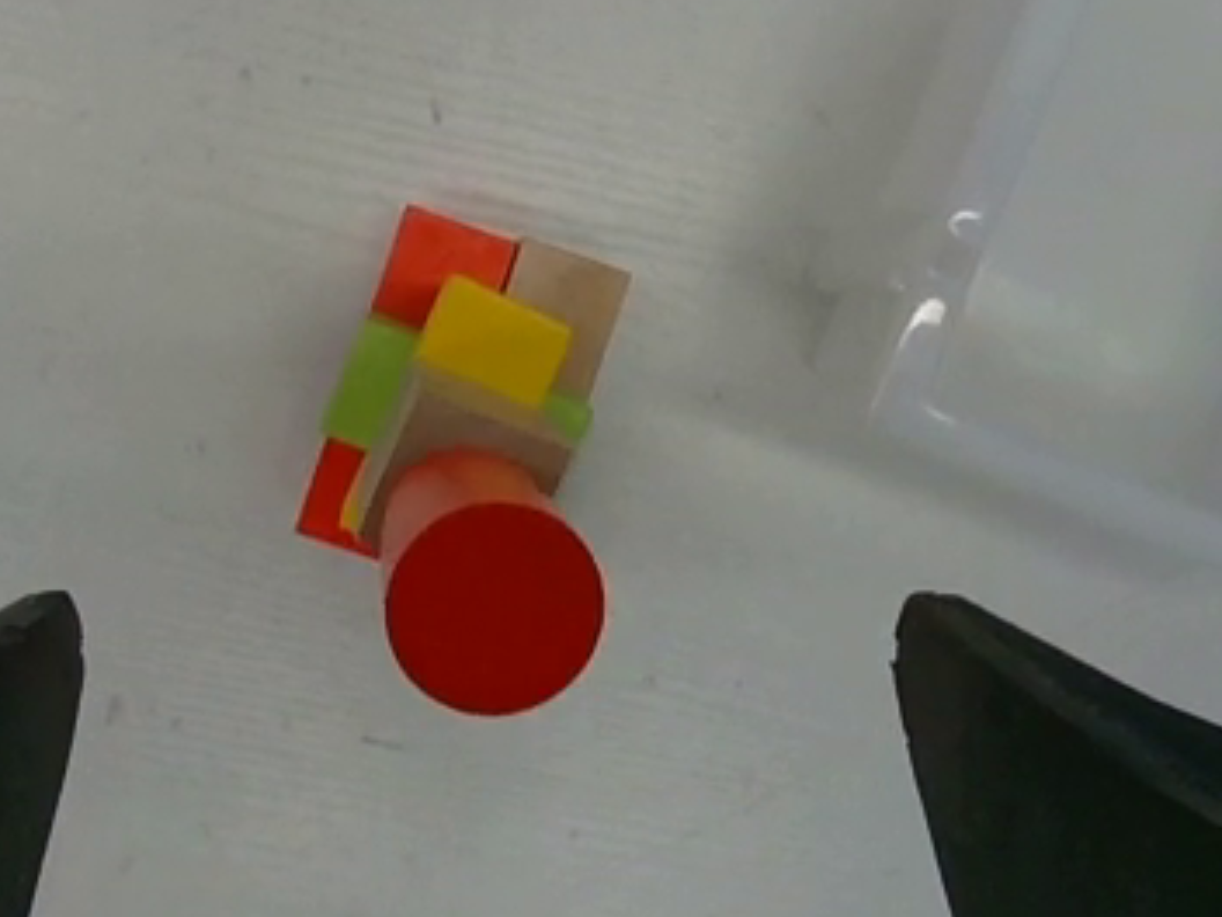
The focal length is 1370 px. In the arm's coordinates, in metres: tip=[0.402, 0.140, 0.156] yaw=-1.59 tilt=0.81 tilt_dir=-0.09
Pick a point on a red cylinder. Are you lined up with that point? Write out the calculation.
Red cylinder: pixel (494, 592)
Going straight down, the gripper lands at: (494, 584)
Offset right in the image ≈ 0.000 m
Offset up in the image ≈ -0.001 m
Image right, in the arm's axes = (cos(yaw), sin(yaw)) = (cos(-1.59), sin(-1.59)) = (-0.019, -1.000)
Image up, in the arm's axes = (-sin(yaw), cos(yaw)) = (1.000, -0.019)
Move = offset right × image right + offset up × image up = 0.000 × (-0.019, -1.000) + (-0.001) × (1.000, -0.019) = (-0.001, 0.000) m
Goal = tip + move = (0.402, 0.140) + (-0.001, 0.000) = (0.401, 0.140) m
Length of the move = √((-0.001)² + 0.000²) = 0.001 m
Lined up (within 0.02 m)? 0.001 < 0.02, so yes
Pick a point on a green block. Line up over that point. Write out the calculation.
Green block: pixel (348, 418)
Going straight down, the gripper lands at: (494, 584)
Offset right in the image ≈ -0.022 m
Offset up in the image ≈ 0.012 m
Image right, in the arm's axes = (cos(yaw), sin(yaw)) = (cos(-1.59), sin(-1.59)) = (-0.019, -1.000)
Image up, in the arm's axes = (-sin(yaw), cos(yaw)) = (1.000, -0.019)
Move = offset right × image right + offset up × image up = -0.022 × (-0.019, -1.000) + 0.012 × (1.000, -0.019) = (0.012, 0.022) m
Goal = tip + move = (0.402, 0.140) + (0.012, 0.022) = (0.414, 0.162) m
Length of the move = √(0.012² + 0.022²) = 0.025 m
Lined up before moving (within 0.02 m)? 0.025 ≥ 0.02, so no
